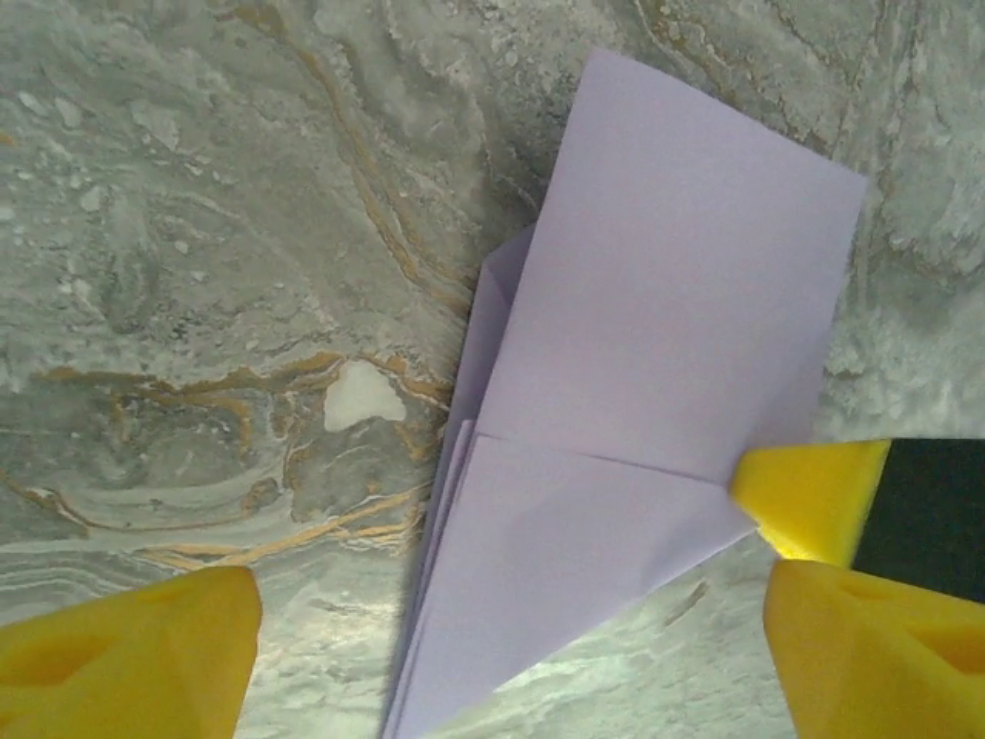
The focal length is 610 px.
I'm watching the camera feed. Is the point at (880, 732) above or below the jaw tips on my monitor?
below

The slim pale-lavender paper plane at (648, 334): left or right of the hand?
right

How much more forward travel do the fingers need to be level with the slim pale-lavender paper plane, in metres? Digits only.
0.087

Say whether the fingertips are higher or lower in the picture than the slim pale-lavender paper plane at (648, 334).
lower

